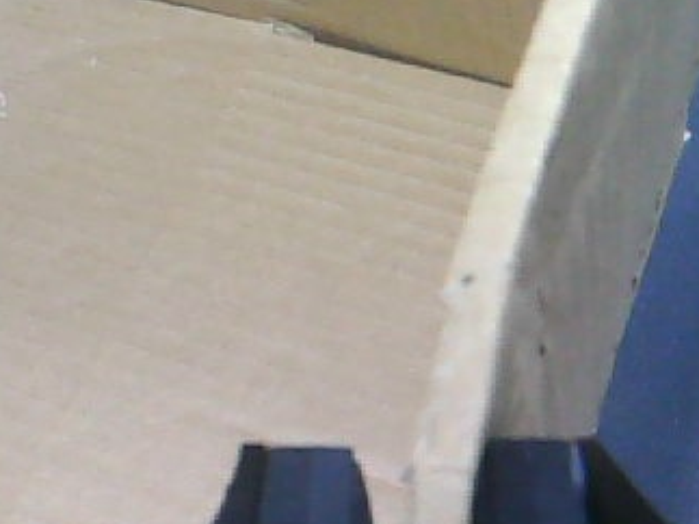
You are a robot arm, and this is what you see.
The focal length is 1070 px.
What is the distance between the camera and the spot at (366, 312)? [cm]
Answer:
30.8
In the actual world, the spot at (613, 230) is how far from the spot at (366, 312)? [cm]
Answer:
15.0
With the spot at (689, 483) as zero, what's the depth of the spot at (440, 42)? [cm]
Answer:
-12.3
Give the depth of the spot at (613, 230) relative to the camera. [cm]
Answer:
16.3
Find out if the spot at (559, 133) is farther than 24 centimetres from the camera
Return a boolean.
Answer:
false
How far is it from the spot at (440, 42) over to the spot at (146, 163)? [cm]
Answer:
10.3
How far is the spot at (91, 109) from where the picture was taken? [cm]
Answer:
36.4
